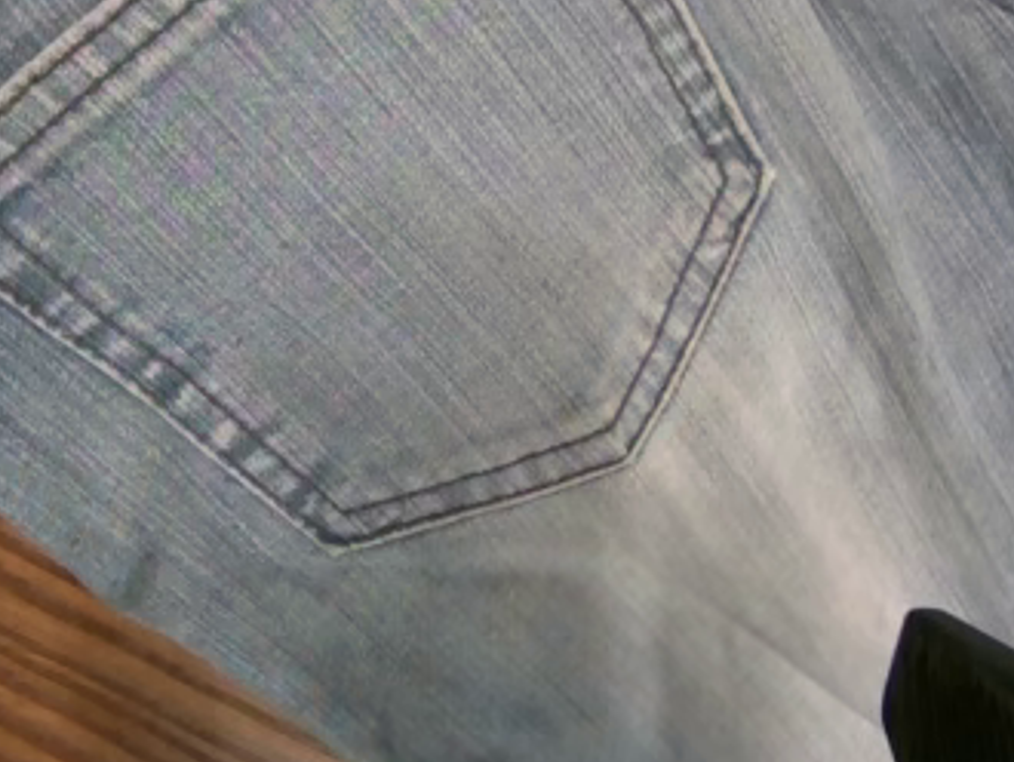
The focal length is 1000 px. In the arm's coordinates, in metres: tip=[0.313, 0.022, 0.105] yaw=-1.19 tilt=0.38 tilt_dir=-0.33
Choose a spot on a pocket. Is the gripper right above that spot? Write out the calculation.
Pocket: pixel (361, 185)
Going straight down, the gripper lands at: (267, 373)
Error right in the image ≈ 0.020 m
Error up in the image ≈ 0.037 m
Image right, in the arm's axes = (cos(yaw), sin(yaw)) = (cos(-1.19), sin(-1.19)) = (0.372, -0.928)
Image up, in the arm's axes = (-sin(yaw), cos(yaw)) = (0.928, 0.372)
Move = error right × image right + error up × image up = 0.020 × (0.372, -0.928) + 0.037 × (0.928, 0.372) = (0.042, -0.005) m
Goal = tip + move = (0.313, 0.022) + (0.042, -0.005) = (0.355, 0.017) m
Distance to move = √(0.042² + (-0.005)²) = 0.042 m
Lined up (within 0.02 m)? 0.042 ≥ 0.02, so no
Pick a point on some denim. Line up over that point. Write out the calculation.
Denim: pixel (456, 170)
Going straight down, the gripper lands at: (267, 373)
Error right in the image ≈ 0.041 m
Error up in the image ≈ 0.041 m
Image right, in the arm's axes = (cos(yaw), sin(yaw)) = (cos(-1.19), sin(-1.19)) = (0.372, -0.928)
Image up, in the arm's axes = (-sin(yaw), cos(yaw)) = (0.928, 0.372)
Move = error right × image right + error up × image up = 0.041 × (0.372, -0.928) + 0.041 × (0.928, 0.372) = (0.053, -0.023) m
Goal = tip + move = (0.313, 0.022) + (0.053, -0.023) = (0.366, -0.001) m
Distance to move = √(0.053² + (-0.023)²) = 0.058 m
Lined up before moving (within 0.02 m)? 0.058 ≥ 0.02, so no
